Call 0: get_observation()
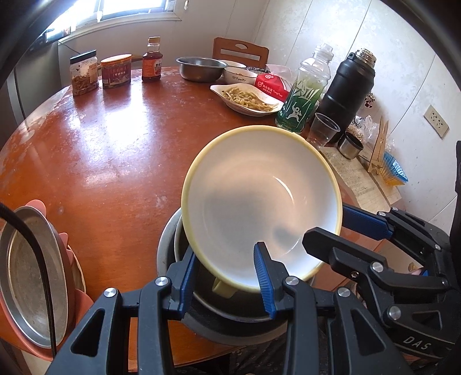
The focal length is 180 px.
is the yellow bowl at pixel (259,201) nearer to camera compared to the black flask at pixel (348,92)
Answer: Yes.
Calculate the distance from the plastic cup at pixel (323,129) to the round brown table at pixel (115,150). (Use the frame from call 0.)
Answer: About 15.7 in.
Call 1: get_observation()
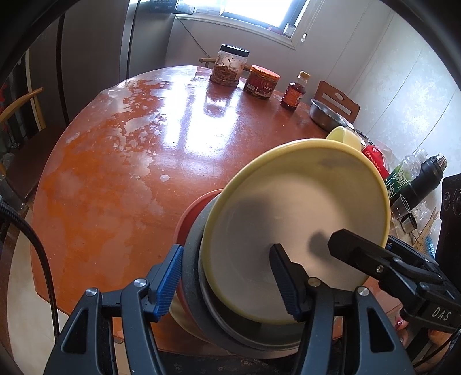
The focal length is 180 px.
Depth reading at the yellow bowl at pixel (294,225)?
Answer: About 4.7 in.
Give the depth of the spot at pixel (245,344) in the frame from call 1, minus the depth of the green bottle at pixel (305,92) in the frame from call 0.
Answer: -7.9 in.
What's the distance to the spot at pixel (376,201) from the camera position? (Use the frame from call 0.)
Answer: About 13.0 in.
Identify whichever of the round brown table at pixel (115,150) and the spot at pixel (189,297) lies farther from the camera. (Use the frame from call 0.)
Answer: The round brown table at pixel (115,150).
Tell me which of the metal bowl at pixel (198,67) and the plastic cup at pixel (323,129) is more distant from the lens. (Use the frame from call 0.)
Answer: The metal bowl.
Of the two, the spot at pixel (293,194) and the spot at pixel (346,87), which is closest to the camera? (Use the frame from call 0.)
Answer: The spot at pixel (293,194).
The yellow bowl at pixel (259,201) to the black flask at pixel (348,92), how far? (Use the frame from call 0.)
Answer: About 15.8 in.
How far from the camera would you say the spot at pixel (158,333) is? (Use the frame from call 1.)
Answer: About 4.8 in.
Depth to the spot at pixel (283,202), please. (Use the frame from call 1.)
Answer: About 4.5 in.
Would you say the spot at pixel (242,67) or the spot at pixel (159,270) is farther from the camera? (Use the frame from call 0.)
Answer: The spot at pixel (242,67).
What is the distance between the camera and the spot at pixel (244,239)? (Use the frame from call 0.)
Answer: About 5.3 in.
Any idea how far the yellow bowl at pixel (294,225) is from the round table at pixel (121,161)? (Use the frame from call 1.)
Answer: About 9.1 in.
